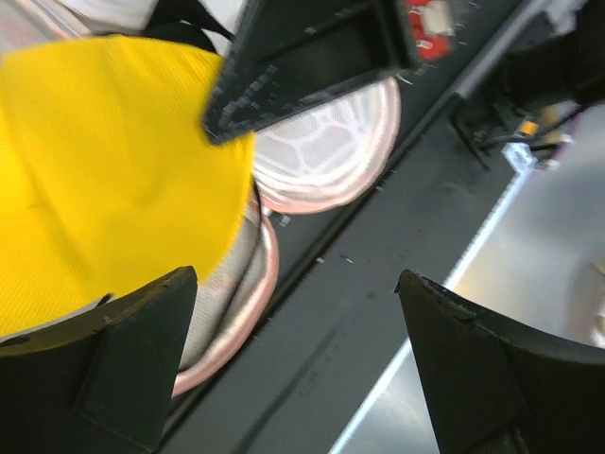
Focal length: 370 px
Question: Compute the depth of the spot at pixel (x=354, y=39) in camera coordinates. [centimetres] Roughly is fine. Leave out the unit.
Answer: 13

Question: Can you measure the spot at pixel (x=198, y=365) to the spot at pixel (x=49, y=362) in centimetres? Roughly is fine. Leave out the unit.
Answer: 20

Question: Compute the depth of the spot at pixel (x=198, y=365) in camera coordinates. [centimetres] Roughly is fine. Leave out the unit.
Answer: 26

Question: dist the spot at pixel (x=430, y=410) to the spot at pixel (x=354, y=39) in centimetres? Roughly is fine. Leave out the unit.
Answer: 13

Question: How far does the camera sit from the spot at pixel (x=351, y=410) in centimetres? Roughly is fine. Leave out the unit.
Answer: 31

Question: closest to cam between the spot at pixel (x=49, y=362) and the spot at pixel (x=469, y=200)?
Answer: spot at pixel (x=49, y=362)

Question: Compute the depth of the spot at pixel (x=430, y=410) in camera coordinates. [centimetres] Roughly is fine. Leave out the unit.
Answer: 12

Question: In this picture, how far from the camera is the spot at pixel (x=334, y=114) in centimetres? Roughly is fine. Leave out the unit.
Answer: 30

